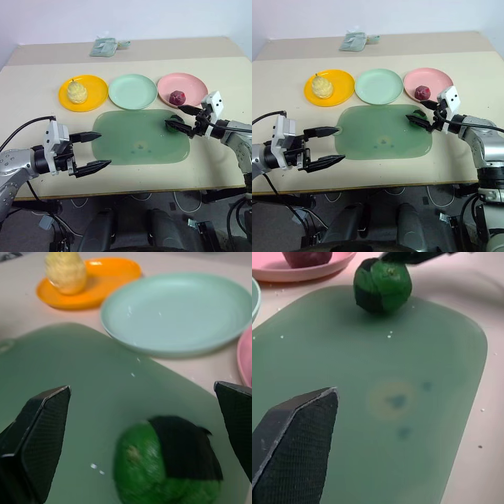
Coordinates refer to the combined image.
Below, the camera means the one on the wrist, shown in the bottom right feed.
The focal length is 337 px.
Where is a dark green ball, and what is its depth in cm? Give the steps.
Position in the image: (382, 287)
Edge pixels: (353, 286), (411, 286)
Span in the image = 411 - 353 = 58 px
True span ≈ 5.5 cm
Distance = focal length × true span / span in the image = 337 × 5.5 / 58 = 32.0 cm
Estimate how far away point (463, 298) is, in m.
0.399
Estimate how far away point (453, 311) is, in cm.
37.2
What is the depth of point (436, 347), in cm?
31.9
